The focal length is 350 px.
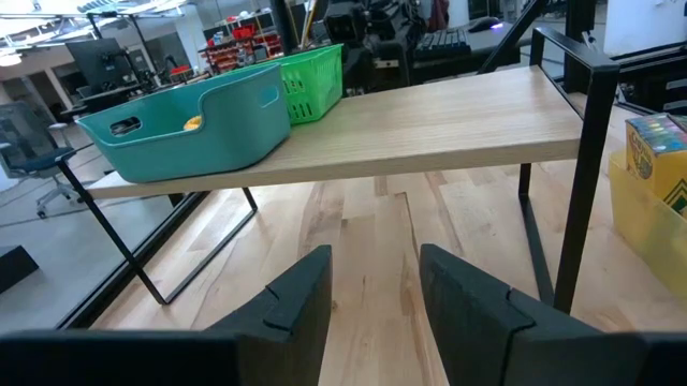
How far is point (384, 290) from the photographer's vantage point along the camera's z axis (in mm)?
302

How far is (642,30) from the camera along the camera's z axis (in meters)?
2.581

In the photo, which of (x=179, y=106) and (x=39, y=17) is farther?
(x=39, y=17)

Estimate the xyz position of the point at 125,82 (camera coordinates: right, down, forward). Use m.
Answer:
(-1.959, -1.011, 3.045)

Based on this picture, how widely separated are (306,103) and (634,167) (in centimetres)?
27.7

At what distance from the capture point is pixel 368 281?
31.6 centimetres

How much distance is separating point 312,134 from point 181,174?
0.369 ft

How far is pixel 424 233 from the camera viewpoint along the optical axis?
0.370 meters

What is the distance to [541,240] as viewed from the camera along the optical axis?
0.328 m

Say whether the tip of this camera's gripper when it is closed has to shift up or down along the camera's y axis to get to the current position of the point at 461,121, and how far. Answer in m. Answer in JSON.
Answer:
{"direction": "up", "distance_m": 0.070}

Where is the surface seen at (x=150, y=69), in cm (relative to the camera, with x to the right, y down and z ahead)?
(-180.8, -117.5, 318.3)

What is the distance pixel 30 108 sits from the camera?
302.2 centimetres

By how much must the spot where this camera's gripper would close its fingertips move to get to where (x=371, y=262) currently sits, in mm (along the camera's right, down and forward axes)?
(15, 45, 231)

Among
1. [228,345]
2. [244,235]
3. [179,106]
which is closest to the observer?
[228,345]

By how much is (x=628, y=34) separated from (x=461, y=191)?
3374 mm

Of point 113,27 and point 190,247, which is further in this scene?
point 113,27

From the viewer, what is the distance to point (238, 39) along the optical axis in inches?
143.46

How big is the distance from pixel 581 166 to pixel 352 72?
39.2 cm

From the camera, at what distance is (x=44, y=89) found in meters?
2.973

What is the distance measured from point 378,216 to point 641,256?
0.824ft

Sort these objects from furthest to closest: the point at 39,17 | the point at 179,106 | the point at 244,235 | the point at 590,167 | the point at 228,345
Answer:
1. the point at 39,17
2. the point at 244,235
3. the point at 179,106
4. the point at 590,167
5. the point at 228,345

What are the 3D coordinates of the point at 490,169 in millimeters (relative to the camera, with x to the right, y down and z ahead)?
(195, -36, 471)

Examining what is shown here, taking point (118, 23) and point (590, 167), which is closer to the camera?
point (590, 167)

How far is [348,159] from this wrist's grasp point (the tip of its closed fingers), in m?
0.125

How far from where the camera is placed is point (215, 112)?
244 millimetres

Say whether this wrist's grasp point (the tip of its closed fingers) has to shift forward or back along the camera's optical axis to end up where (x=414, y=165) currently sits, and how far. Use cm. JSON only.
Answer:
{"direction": "forward", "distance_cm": 10.1}

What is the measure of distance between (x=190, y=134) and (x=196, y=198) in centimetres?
38.2
